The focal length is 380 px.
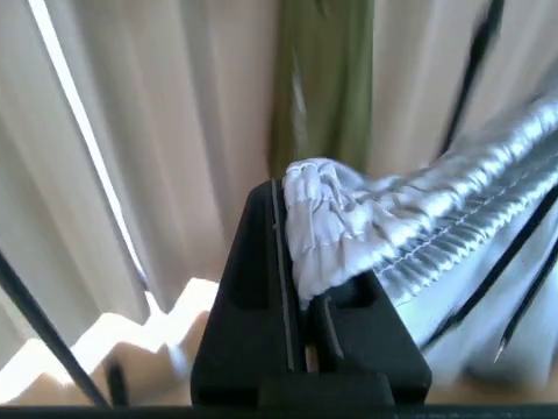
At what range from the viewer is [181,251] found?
3.076 ft

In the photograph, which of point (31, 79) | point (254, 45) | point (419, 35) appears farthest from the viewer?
point (419, 35)

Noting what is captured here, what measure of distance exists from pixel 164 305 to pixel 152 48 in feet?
2.16

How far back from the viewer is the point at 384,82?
907 mm

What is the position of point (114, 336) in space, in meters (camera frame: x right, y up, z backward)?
(-0.460, -0.355, -1.030)

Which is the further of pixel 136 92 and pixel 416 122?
pixel 416 122

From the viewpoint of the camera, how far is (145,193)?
0.77 m

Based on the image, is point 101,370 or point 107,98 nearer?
point 107,98

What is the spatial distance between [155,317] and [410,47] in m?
0.93

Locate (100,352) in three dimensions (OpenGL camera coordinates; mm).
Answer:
(-486, -388, -1001)

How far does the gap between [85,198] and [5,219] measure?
0.467ft

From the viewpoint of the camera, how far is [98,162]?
0.68 meters

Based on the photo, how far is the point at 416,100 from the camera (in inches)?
38.84

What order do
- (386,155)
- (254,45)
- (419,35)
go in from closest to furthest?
(254,45), (419,35), (386,155)

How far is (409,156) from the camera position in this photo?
1.12 meters

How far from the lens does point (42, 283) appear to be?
794 mm

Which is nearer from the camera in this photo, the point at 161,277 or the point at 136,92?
the point at 136,92

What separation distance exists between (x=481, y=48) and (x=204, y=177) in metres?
0.77

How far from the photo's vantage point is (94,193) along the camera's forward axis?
2.346 feet

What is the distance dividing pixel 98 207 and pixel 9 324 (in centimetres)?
39.9

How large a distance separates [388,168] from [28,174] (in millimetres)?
900

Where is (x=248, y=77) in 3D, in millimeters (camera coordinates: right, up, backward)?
(-61, 260, -739)

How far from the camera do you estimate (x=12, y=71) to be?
54.8 cm
